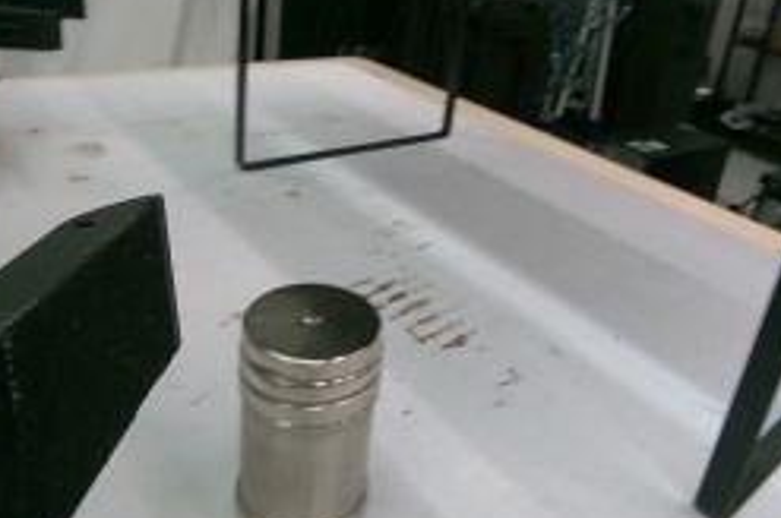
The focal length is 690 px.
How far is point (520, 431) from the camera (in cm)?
27.9
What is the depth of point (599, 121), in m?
2.684
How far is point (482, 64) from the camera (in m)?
2.158
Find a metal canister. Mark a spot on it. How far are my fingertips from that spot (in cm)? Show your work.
Where the fingertips would meet: pixel (484, 221), depth ≈ 11.2 cm
Metal canister: pixel (311, 349), depth ≈ 18.6 cm
Forward = object depth - fingertip depth = 18.6 - 11.2 = 7.4 cm
Right of the fingertips ≈ -4.1 cm
Down from the fingertips ≈ 3.9 cm
Total distance = sqrt(forward^2 + right^2 + down^2) = sqrt(7.4^2 + (-4.1)^2 + 3.9^2) = 9.3 cm
